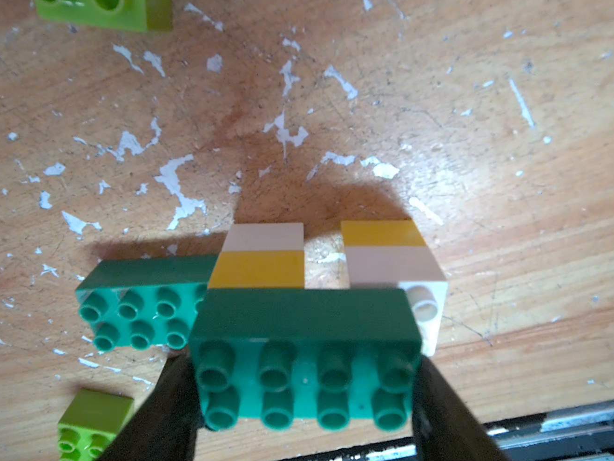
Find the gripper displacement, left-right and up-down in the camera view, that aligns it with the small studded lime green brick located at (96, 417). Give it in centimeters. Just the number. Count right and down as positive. [-11.4, 9.5]
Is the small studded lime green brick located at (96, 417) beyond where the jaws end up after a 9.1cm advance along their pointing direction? no
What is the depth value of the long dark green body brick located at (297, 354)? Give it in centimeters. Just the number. 8.3
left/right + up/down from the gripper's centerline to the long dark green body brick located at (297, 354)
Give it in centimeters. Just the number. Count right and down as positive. [-0.1, -1.5]
